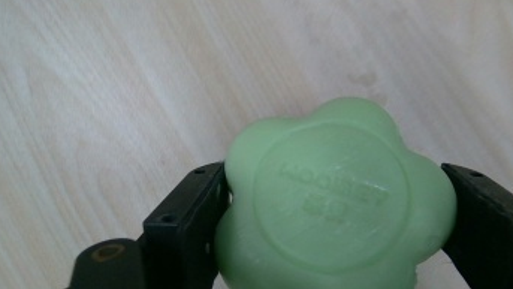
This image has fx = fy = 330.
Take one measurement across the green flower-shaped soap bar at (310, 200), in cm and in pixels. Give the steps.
Actual size ≈ 5.4 cm
Edges: (226, 169), (437, 249)
Size in pixels = √((437 - 226)² + (249 - 169)²) = 226 px
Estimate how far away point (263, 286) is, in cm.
7.2
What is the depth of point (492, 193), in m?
0.08
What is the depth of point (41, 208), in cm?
13.4
